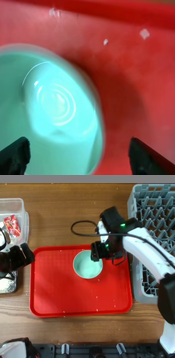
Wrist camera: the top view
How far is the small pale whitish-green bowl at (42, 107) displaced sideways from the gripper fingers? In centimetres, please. Left 3.9 cm
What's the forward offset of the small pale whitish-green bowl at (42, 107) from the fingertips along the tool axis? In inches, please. 2.7 in
